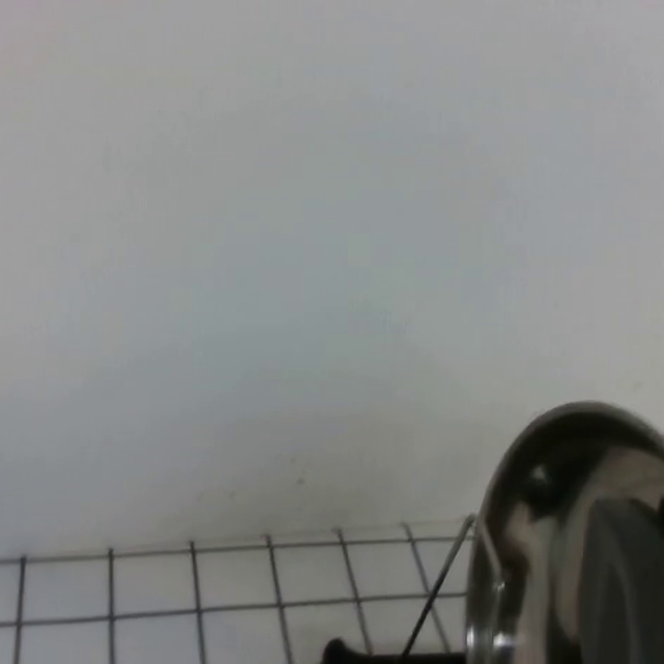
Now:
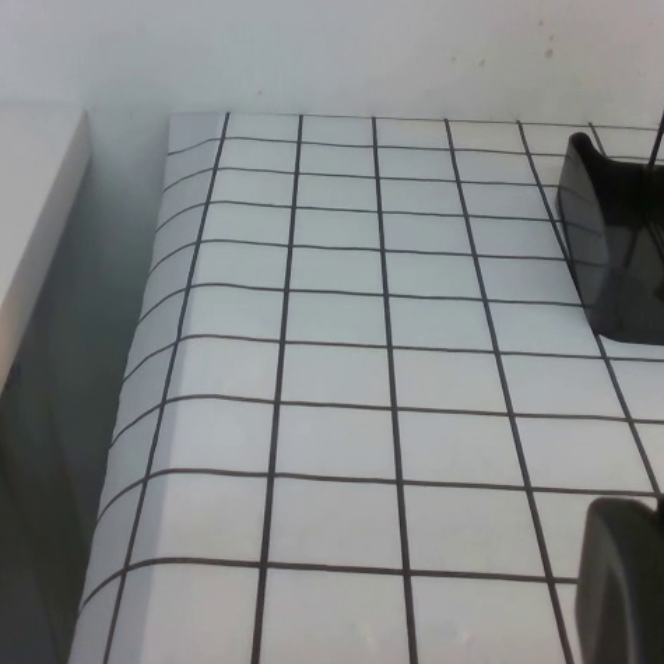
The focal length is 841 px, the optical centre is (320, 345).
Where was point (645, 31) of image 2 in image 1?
[389, 468]
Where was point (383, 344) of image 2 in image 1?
out of view
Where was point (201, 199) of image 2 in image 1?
out of view
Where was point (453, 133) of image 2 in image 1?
[200, 577]
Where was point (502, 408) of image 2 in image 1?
out of view
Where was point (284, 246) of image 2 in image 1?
out of view
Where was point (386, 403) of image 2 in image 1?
out of view
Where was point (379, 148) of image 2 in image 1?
[115, 621]
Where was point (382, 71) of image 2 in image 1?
[118, 519]
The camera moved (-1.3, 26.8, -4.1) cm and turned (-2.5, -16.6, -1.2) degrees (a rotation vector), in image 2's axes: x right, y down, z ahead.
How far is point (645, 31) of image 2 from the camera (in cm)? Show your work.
In image 1: (389, 468)
Lens distortion: small
With the camera's turn undone = (389, 468) rotated by (2.5, 16.6, 1.2) degrees = (644, 442)
Parallax in y = 442 - 31 = 411 px
Pixels from centre = 442 - 345 = 97 px
Depth = (focal length · move down - pixels from centre · move ahead) / parallax = (841 · 26.8 - 97 · (-4.1)) / 411 = (22538.8 - (-397.7)) / 411 = 22936.5 / 411 = 55.8 cm
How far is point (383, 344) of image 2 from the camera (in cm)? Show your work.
In image 1: out of view, so can't triangulate
Depth ≈ 39.5 cm
